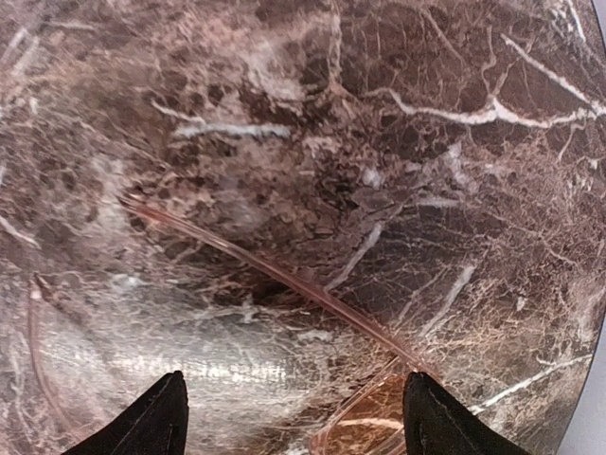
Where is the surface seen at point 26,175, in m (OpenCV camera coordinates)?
(-0.131, -0.026, 0.120)

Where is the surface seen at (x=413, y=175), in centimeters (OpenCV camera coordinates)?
(5.2, -2.3, 13.4)

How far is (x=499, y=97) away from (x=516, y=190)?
48 millimetres

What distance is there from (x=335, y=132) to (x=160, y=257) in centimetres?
9.0

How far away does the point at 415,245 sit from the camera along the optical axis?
13.7 centimetres

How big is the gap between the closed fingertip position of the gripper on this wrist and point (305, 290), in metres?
0.049

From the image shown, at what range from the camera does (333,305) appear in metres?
0.137

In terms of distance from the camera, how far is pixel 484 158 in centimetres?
13.6

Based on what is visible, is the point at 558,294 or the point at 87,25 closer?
the point at 87,25

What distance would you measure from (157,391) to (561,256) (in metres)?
0.208

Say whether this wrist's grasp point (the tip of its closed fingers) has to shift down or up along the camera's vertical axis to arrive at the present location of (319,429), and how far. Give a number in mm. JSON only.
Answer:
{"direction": "down", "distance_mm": 50}

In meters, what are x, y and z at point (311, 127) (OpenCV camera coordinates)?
(0.007, -0.041, 0.129)

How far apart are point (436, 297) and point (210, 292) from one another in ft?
0.337

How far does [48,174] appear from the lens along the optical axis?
0.121 m

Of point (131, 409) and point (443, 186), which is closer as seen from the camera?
point (131, 409)

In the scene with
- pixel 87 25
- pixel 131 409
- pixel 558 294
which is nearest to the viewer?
pixel 131 409

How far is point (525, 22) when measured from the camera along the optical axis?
0.431 feet

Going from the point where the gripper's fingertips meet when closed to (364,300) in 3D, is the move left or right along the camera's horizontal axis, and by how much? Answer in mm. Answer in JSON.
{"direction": "right", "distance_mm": 30}

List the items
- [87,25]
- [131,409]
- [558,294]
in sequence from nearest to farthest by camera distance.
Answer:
[131,409], [87,25], [558,294]

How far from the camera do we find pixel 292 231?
132 millimetres

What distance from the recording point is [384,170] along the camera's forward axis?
0.133 m

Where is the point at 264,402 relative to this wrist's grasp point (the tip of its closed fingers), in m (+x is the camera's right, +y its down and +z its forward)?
(-0.014, 0.031, 0.045)

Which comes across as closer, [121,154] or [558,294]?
[121,154]

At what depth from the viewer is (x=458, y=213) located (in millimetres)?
137

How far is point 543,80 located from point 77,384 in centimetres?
30.7

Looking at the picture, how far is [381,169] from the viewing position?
13.3 cm

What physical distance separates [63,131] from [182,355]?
118 millimetres
